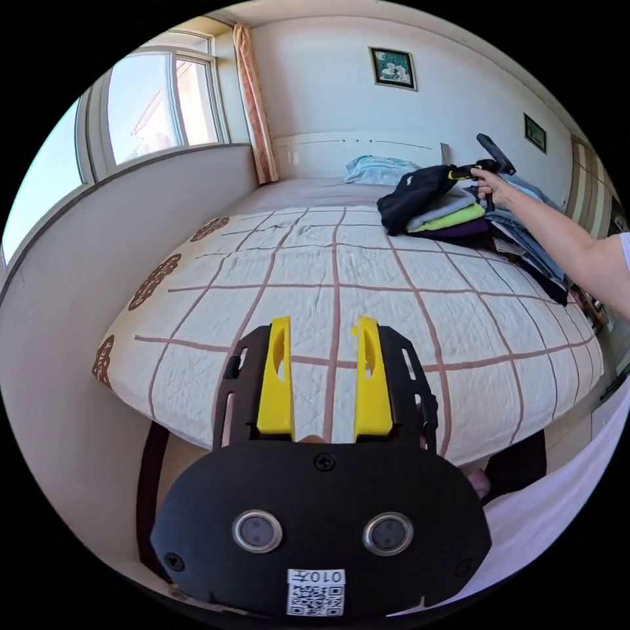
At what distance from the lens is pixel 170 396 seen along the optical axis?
0.310 meters

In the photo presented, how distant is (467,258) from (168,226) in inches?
59.12

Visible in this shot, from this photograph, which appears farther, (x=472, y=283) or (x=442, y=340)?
(x=472, y=283)

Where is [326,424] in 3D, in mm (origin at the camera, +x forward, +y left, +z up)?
(267, -15, -166)

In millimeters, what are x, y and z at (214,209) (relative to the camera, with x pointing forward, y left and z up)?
(1176, 813, 885)

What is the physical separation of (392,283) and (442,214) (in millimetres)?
422

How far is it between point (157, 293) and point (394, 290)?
835mm

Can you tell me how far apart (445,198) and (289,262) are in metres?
0.674

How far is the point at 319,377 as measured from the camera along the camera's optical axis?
31.3 centimetres

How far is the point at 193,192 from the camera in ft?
2.994

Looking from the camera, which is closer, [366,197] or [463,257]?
[463,257]

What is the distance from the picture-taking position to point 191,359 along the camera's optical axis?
0.354m

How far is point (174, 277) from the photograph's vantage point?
0.610 m

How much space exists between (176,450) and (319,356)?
116.8 cm

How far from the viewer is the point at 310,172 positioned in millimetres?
1835

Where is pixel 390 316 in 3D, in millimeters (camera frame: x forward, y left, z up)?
(387, -163, 9)

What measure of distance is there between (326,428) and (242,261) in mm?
589

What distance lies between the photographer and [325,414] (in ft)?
0.907

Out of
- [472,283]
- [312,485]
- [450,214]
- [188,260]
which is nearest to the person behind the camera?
[312,485]

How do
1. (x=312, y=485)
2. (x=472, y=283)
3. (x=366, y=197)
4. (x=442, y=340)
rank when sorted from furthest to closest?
1. (x=366, y=197)
2. (x=472, y=283)
3. (x=442, y=340)
4. (x=312, y=485)

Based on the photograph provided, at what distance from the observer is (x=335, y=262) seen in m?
0.546

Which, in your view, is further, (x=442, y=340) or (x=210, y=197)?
(x=210, y=197)

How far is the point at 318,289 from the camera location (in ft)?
1.539
